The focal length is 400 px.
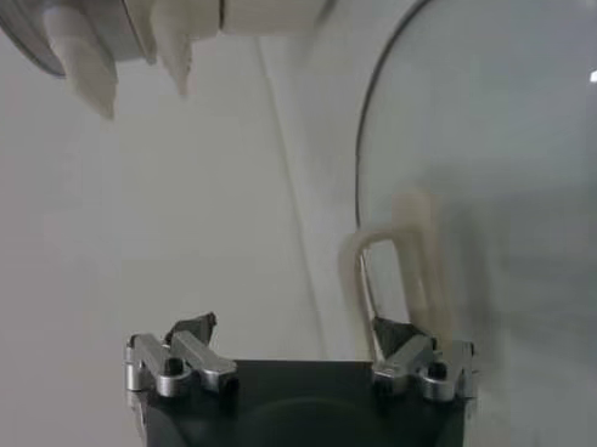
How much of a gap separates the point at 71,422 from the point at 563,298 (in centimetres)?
60.6

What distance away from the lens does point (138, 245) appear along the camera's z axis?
55.5cm

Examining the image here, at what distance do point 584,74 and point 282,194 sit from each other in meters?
0.462

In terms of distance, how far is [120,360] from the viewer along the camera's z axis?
1.785 ft

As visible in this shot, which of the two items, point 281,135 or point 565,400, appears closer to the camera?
point 565,400

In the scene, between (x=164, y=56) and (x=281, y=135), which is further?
(x=281, y=135)

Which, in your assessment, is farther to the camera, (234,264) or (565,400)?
(234,264)

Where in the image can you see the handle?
(393, 262)

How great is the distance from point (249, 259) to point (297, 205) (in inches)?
4.08

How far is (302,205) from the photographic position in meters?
0.546

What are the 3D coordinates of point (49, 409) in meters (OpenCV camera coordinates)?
(-0.343, 0.256, 0.527)

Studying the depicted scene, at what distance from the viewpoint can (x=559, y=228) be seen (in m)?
0.170

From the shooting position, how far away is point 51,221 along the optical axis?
1.764 feet

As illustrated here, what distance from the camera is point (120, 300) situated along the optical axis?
548 millimetres

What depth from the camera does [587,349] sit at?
170mm

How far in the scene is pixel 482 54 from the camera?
187 mm

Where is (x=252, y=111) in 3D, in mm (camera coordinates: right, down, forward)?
(-69, -166, 589)

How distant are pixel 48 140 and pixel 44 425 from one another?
0.394m
